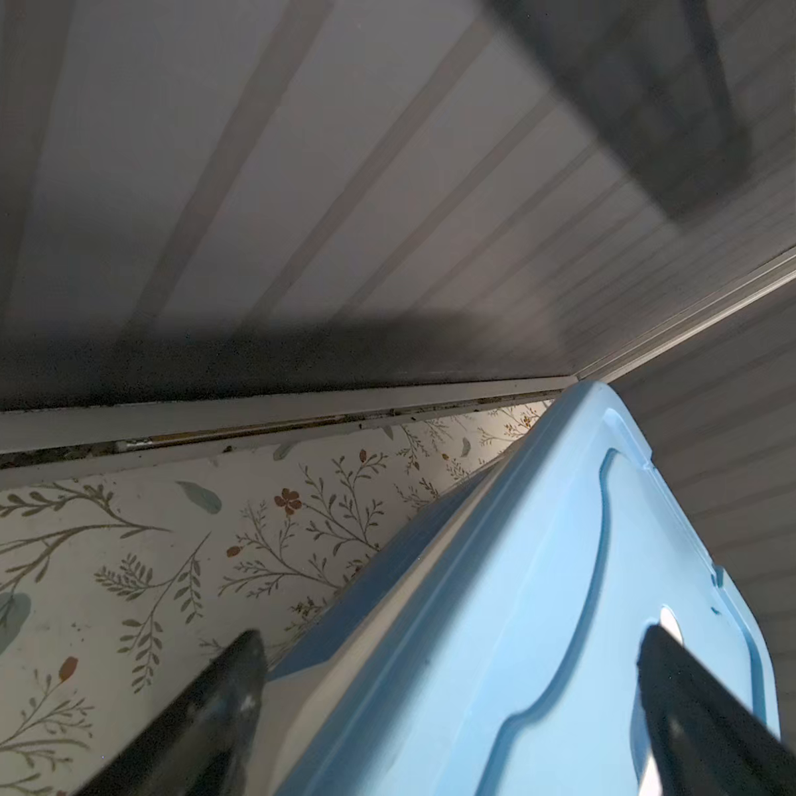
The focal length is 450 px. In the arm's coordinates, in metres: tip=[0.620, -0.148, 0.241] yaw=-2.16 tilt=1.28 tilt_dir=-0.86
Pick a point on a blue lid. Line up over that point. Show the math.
Blue lid: at (487, 700)
Going straight down, the gripper lands at: (150, 748)
Error right in the image ≈ 0.051 m
Error up in the image ≈ 0.001 m
Image right, in the arm's axes = (cos(yaw), sin(yaw)) = (cos(-2.16), sin(-2.16)) = (-0.556, -0.831)
Image up, in the arm's axes = (-sin(yaw), cos(yaw)) = (0.831, -0.556)
Move = error right × image right + error up × image up = 0.051 × (-0.556, -0.831) + 0.001 × (0.831, -0.556) = (-0.028, -0.043) m
Goal = tip + move = (0.620, -0.148) + (-0.028, -0.043) = (0.592, -0.191) m
Distance to move = √((-0.028)² + (-0.043)²) = 0.051 m
Already lined up (within 0.02 m)? 0.051 ≥ 0.02, so no
